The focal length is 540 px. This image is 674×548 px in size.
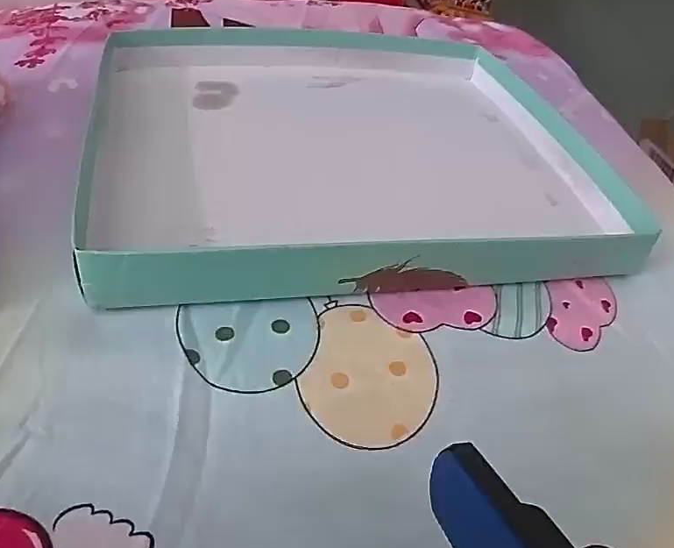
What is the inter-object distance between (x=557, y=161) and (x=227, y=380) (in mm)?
269

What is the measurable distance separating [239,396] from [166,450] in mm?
33

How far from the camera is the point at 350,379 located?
0.648 feet

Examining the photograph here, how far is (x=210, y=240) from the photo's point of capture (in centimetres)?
23.2

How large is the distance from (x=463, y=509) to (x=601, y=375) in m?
0.16

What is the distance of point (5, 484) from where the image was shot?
137mm

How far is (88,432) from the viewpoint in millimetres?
158

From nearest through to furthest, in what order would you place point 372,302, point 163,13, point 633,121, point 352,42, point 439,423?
point 439,423 → point 372,302 → point 352,42 → point 163,13 → point 633,121

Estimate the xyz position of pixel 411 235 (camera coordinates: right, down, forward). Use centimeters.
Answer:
(3.7, -1.8, 26.1)

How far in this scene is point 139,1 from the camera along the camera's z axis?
0.45 m

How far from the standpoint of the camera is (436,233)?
0.870 ft

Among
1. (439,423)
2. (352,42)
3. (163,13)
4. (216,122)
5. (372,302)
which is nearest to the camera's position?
(439,423)

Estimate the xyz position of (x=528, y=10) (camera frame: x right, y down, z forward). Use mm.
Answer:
(434, -542, 998)

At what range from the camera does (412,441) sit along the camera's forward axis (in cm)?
18.4

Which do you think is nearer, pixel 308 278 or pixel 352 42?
pixel 308 278

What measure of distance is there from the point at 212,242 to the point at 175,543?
0.13 metres

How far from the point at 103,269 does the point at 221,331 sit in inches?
1.98

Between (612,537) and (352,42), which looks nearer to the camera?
(612,537)

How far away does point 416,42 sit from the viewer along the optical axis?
393 millimetres

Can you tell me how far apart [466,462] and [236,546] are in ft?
0.27

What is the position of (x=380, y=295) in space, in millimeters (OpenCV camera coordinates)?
(19, 9, 230)

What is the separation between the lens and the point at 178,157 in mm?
271

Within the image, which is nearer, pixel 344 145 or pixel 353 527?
pixel 353 527
